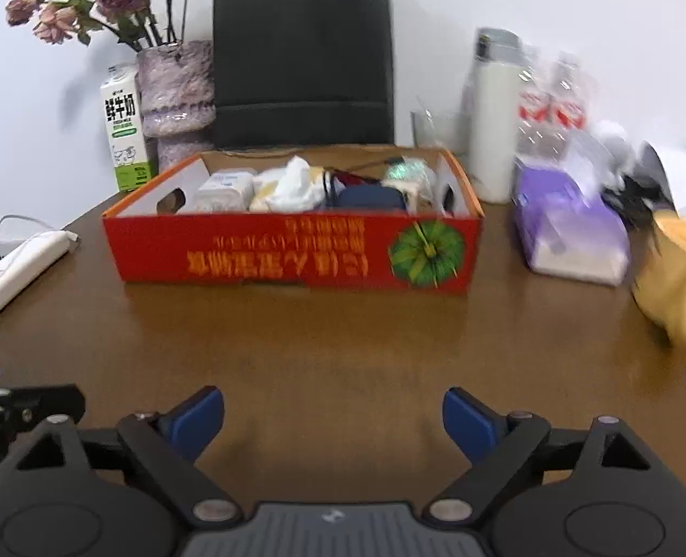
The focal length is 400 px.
**Range to the box seen at (290,254)?**
About 31.3 centimetres.

**Estimate how far pixel (585,219) lies from the box seen at (290,254) in the physical scene.**
About 25.8 centimetres.

**What distance separates pixel (610,79) from the camera?**
About 48.5 centimetres.

**What's the distance to pixel (55,238) from the camera position?**
About 40.5 centimetres.

**Which of pixel (209,375) and pixel (445,3) is at the greater distance from the camera?**
Pixel (445,3).

